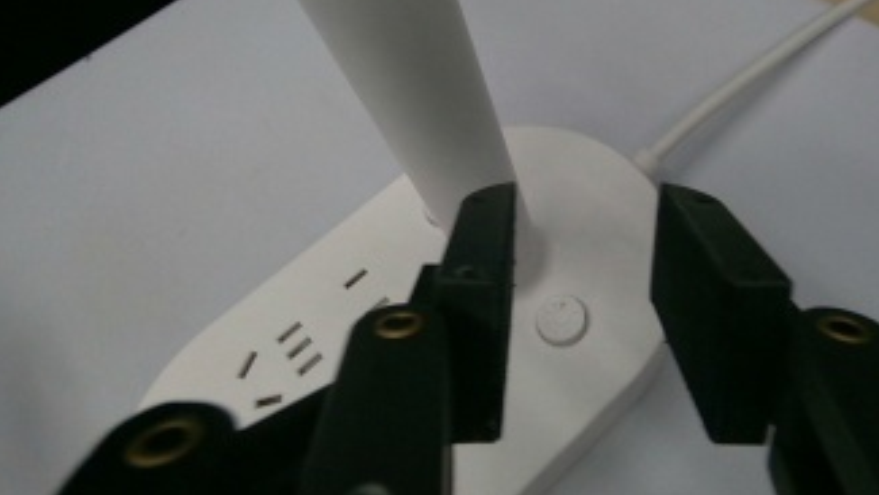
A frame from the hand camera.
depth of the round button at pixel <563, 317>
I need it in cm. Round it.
Approximately 16 centimetres.
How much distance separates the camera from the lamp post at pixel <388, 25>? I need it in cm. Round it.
9 centimetres from the camera.
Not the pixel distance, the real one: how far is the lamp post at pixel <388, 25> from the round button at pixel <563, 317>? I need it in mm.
Just about 100 millimetres.
